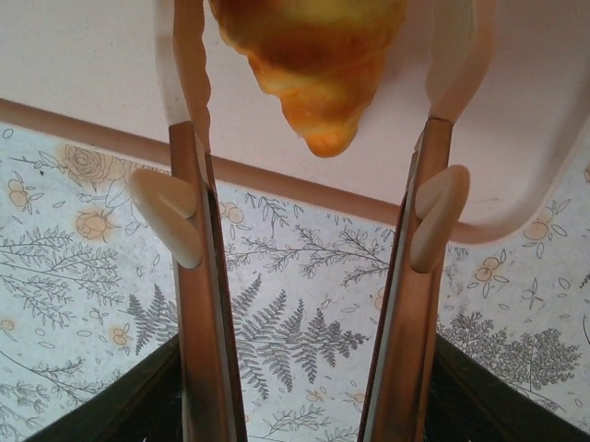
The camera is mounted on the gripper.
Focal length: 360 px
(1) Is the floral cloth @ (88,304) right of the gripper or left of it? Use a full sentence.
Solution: With the gripper as reference, the floral cloth @ (88,304) sits to the left.
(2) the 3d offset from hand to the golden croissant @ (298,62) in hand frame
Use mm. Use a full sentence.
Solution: Reaching the golden croissant @ (298,62) means the fingers travel 2 mm to the left, 66 mm up and 59 mm forward.
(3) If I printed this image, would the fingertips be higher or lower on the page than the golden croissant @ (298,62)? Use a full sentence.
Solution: The fingertips are lower in the image.
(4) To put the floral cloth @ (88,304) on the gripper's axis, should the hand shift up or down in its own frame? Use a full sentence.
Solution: In gripper coordinates, pointing straight at the floral cloth @ (88,304) requires the gripper to move down.
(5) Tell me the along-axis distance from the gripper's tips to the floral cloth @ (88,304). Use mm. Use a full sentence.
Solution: To be level with the floral cloth @ (88,304), the gripper must still advance 112 mm.
